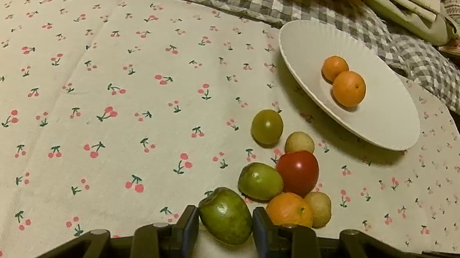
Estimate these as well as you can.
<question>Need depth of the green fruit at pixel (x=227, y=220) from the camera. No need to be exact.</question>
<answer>14 cm, roughly.</answer>
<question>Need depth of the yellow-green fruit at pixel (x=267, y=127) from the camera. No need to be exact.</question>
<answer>24 cm, roughly.</answer>
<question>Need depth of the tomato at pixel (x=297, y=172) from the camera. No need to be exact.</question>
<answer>22 cm, roughly.</answer>
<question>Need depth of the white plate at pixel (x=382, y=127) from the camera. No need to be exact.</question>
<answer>31 cm, roughly.</answer>
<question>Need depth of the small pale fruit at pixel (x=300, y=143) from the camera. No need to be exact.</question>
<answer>24 cm, roughly.</answer>
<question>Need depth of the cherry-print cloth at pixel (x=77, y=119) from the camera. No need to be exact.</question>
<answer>21 cm, roughly.</answer>
